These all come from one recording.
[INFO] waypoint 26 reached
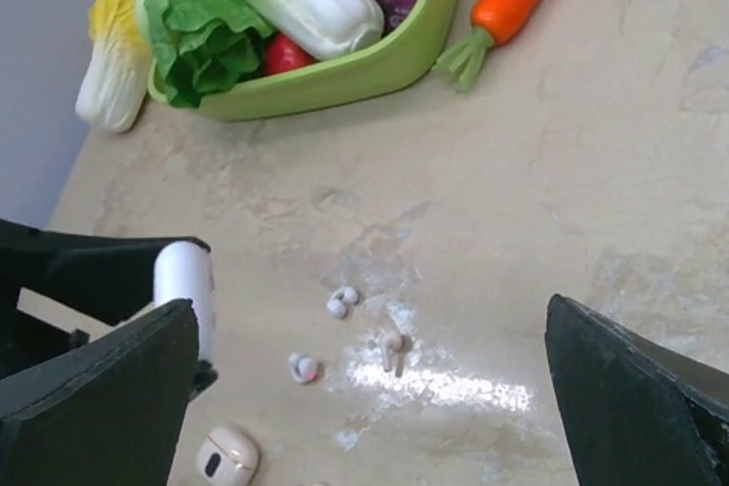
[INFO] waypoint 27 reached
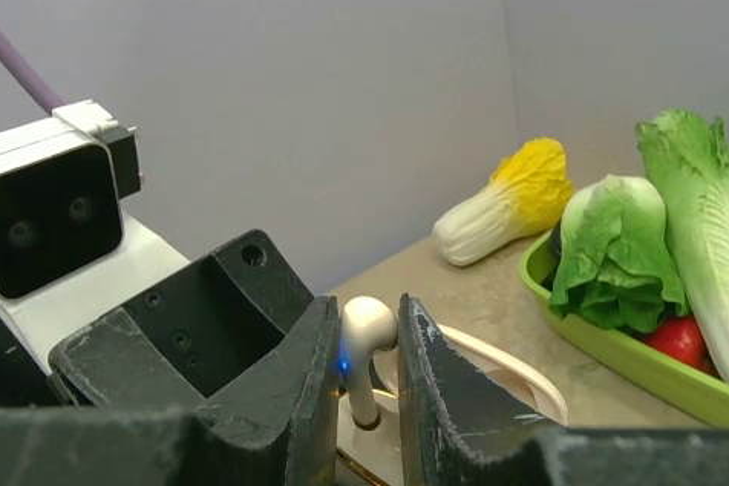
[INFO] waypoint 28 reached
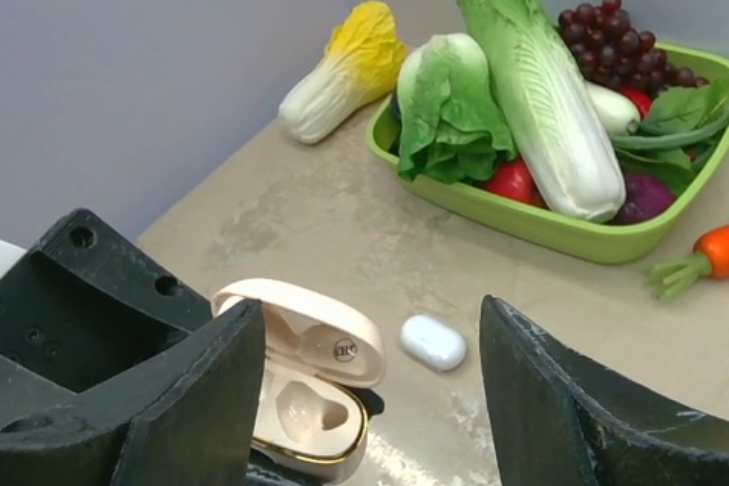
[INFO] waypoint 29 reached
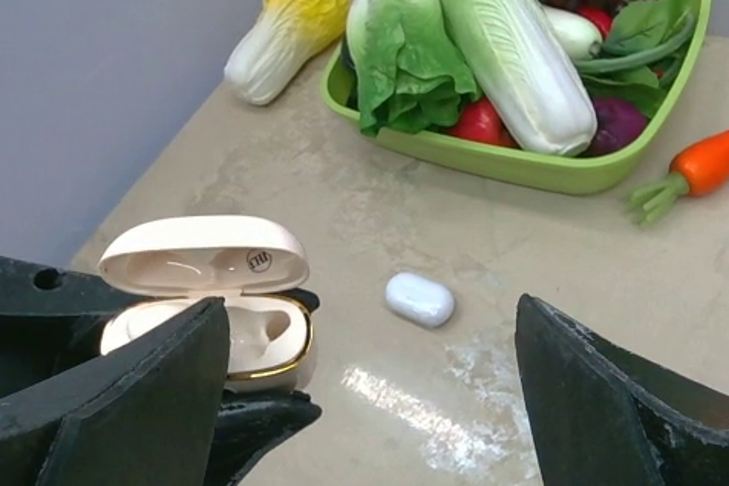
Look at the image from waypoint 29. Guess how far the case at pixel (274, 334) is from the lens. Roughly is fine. 16cm
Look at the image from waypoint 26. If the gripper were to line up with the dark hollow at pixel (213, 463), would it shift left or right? Left
